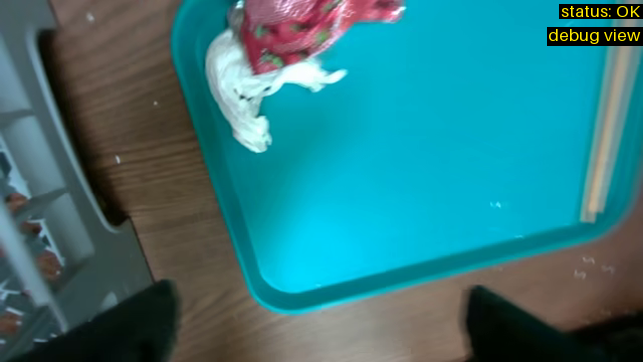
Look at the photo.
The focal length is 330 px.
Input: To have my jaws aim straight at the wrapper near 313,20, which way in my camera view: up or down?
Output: up
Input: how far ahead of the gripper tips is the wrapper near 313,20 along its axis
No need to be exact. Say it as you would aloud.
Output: eighteen centimetres
